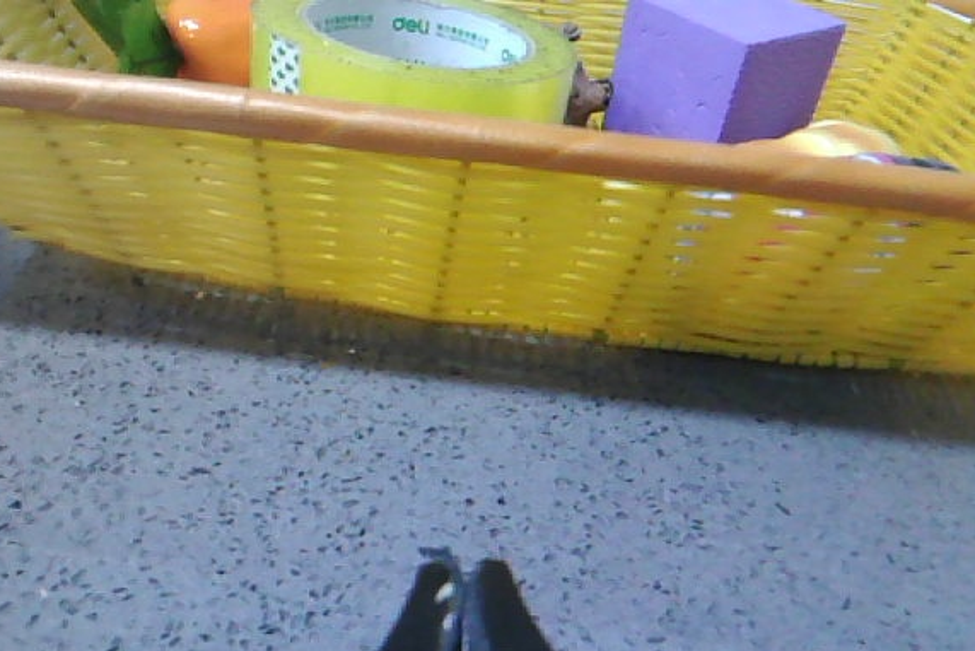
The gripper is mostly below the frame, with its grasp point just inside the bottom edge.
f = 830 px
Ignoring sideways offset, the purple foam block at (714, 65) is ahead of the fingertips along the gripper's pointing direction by 234mm.
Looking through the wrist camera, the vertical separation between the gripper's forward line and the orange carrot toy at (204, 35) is 85mm up.
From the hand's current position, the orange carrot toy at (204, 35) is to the left.
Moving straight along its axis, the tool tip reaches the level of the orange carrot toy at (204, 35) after 236mm.
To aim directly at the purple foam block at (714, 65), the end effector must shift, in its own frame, up.
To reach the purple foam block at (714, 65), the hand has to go right.
